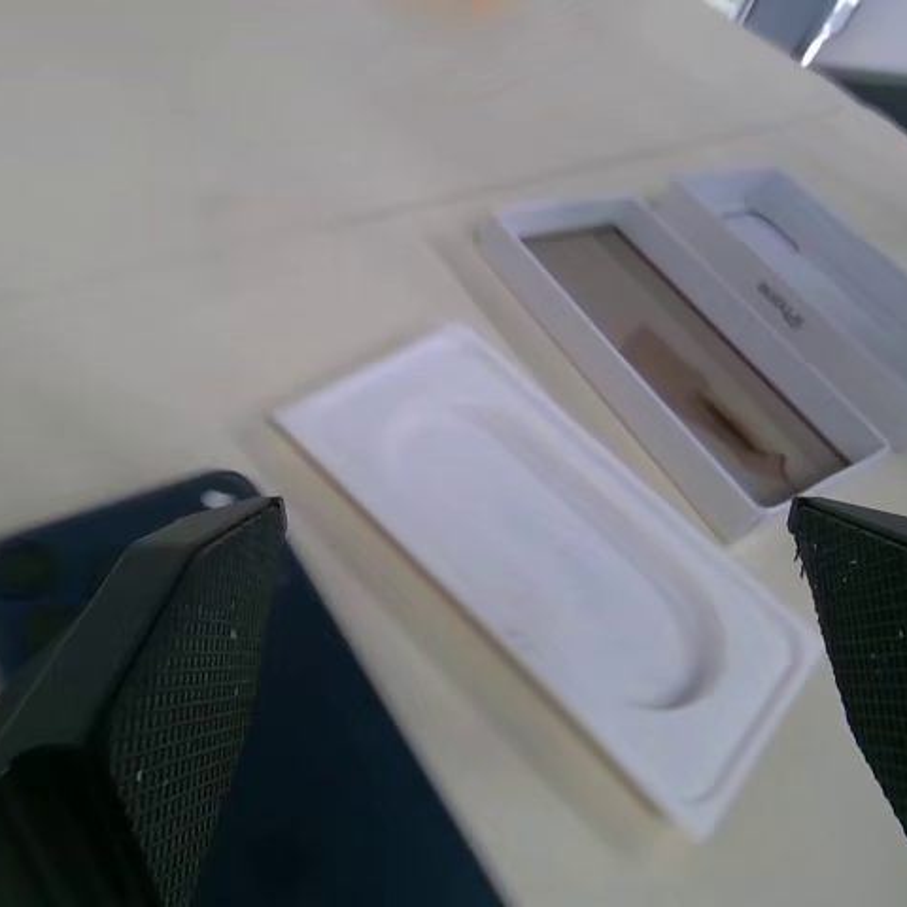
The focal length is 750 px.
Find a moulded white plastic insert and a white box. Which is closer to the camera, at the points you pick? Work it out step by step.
Moulded white plastic insert: pixel (675, 660), depth ≈ 23.2 cm
White box: pixel (718, 482), depth ≈ 27.0 cm
Comparison: 23.2 < 27.0
Closer to the camera: moulded white plastic insert
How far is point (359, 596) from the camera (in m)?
0.22
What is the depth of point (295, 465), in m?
0.24
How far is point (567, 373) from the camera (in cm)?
30.3
